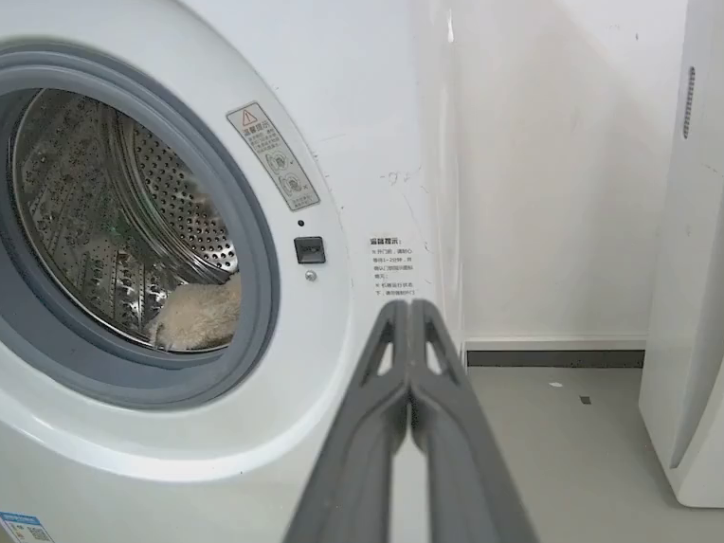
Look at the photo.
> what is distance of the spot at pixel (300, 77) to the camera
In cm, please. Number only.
30.2
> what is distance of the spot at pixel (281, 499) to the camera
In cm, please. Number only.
48.1
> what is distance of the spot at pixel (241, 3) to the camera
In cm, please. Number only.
29.3
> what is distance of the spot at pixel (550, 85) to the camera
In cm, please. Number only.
73.8
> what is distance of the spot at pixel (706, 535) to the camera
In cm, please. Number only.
56.2
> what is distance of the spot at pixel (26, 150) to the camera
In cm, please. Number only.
51.2
